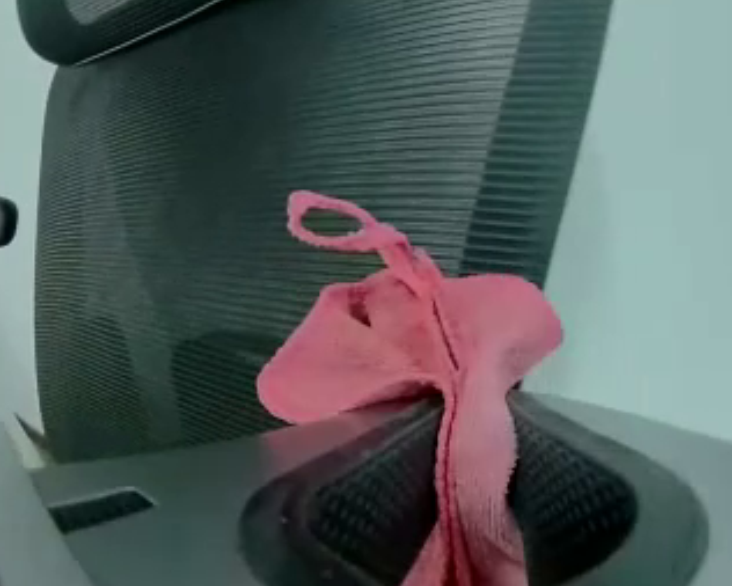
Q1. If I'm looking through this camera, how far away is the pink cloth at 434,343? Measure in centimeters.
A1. It's roughly 10.4 centimeters from the lens.

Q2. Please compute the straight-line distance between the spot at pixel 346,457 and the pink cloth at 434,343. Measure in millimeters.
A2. Straight line: 42 millimeters.

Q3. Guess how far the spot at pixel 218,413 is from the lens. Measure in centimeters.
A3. The camera is 19.8 centimeters from the spot at pixel 218,413.

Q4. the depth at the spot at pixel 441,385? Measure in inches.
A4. Its depth is about 3.9 inches.

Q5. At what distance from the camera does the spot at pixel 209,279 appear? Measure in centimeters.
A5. 19.5 centimeters or so.

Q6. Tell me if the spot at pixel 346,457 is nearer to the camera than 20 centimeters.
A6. Yes.

